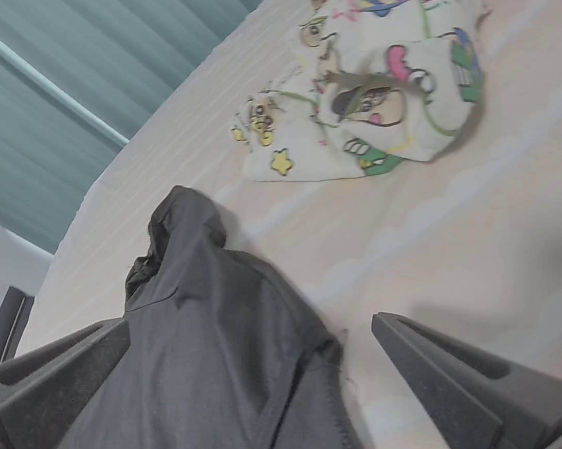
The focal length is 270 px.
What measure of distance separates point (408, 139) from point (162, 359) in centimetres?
23.8

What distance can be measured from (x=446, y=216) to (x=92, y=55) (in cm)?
164.4

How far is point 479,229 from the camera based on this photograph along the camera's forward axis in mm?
118

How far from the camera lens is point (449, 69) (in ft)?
0.363

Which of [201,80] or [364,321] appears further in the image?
[201,80]

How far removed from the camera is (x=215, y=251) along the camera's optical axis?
181mm

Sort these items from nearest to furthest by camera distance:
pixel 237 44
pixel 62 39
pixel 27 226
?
1. pixel 237 44
2. pixel 62 39
3. pixel 27 226

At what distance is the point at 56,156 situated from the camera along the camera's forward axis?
1.342 metres

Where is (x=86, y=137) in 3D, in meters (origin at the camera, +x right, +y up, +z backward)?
(-1.200, 0.514, -1.324)

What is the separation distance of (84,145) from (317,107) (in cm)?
175.1

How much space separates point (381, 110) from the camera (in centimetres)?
15.0

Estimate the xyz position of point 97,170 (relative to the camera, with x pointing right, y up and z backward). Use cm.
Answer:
(-122.9, 33.8, -151.1)

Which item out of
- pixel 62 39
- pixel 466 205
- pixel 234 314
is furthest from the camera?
pixel 62 39

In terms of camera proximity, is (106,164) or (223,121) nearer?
(223,121)

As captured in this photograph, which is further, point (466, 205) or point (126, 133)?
point (126, 133)

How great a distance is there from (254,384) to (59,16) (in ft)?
5.605

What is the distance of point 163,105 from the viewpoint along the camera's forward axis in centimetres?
96.9

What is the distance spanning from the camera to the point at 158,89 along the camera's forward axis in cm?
126.2

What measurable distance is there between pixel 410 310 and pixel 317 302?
53 millimetres

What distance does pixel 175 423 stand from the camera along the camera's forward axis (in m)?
0.155

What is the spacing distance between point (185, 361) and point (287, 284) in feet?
0.324

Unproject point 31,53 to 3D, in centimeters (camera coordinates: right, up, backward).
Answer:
(-134.5, 90.0, -86.7)

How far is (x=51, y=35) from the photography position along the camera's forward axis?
2.804 feet
